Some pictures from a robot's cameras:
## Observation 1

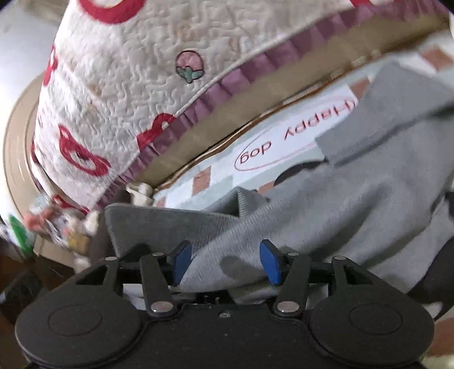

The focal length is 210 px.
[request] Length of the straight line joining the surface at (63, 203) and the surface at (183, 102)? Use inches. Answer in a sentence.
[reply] A straight line from the surface at (63, 203) to the surface at (183, 102) would be 33.6 inches long.
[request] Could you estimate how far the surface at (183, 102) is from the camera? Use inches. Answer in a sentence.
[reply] The depth of the surface at (183, 102) is 17.7 inches.
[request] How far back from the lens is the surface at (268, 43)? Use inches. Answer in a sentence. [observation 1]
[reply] The surface at (268, 43) sits 12.5 inches from the camera.
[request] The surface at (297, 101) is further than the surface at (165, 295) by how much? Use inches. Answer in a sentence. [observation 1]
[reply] Along the optical axis, the surface at (297, 101) is offset behind the surface at (165, 295) by 13.6 inches.
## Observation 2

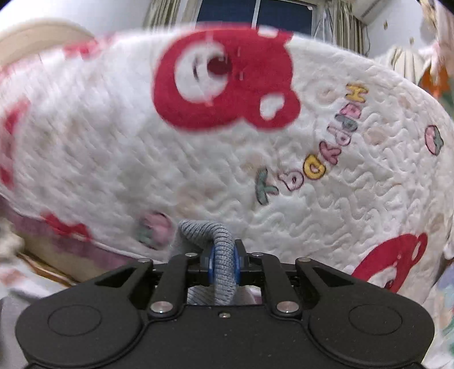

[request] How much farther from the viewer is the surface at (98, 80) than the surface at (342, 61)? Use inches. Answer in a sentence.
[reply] Relative to the surface at (342, 61), the surface at (98, 80) is further back by 1.9 inches.
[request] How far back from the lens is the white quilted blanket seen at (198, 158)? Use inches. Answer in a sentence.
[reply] Looking through the camera, the white quilted blanket seen at (198, 158) is about 11.4 inches away.
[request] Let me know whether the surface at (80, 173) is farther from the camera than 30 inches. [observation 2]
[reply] no
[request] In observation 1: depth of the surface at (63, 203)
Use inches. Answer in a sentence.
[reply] Measured from the camera, the surface at (63, 203) is 32.6 inches away.
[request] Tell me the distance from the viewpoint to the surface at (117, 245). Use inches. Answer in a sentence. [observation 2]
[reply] The distance from the camera to the surface at (117, 245) is 13.0 inches.
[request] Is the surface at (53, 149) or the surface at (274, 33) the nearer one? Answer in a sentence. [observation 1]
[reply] Between the surface at (274, 33) and the surface at (53, 149), the nearer to the camera turns out to be the surface at (274, 33).
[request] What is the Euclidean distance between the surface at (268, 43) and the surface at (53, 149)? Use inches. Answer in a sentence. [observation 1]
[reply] The 3D distance between the surface at (268, 43) and the surface at (53, 149) comes to 31.6 inches.
